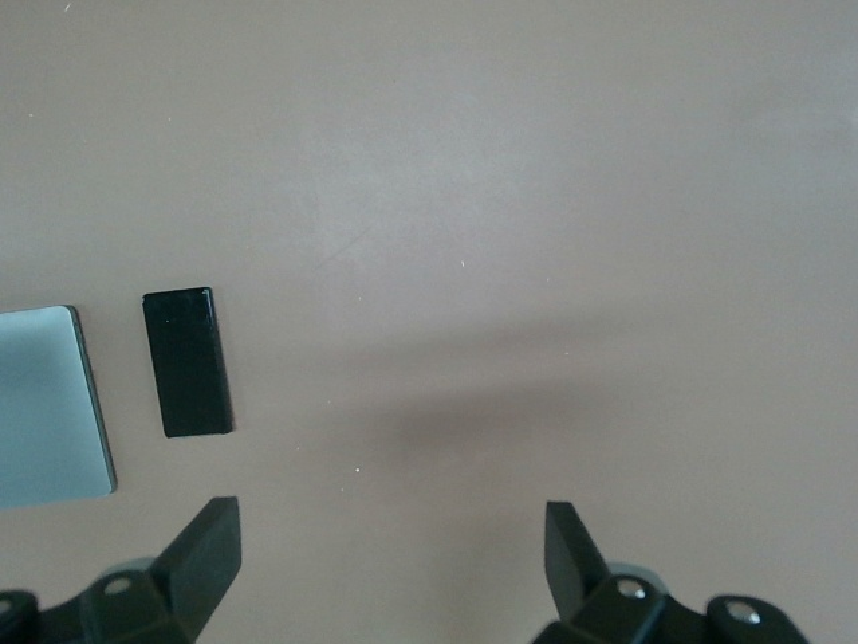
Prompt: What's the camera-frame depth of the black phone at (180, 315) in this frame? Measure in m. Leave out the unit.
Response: 0.54

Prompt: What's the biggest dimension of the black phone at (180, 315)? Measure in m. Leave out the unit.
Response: 0.16

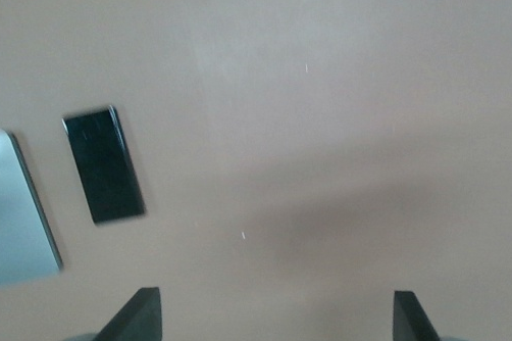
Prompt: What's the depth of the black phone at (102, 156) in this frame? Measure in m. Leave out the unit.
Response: 0.54

